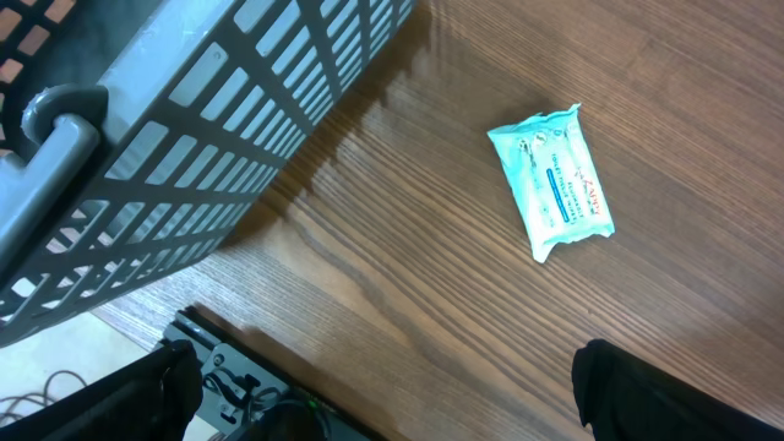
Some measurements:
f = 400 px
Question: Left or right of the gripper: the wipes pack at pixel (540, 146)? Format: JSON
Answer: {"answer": "right"}

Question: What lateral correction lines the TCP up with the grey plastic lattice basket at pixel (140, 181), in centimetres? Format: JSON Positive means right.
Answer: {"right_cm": -10.1}

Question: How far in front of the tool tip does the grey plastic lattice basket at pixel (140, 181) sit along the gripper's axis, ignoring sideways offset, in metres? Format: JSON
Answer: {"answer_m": 0.078}

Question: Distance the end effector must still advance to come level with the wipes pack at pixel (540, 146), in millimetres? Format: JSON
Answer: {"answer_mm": 268}

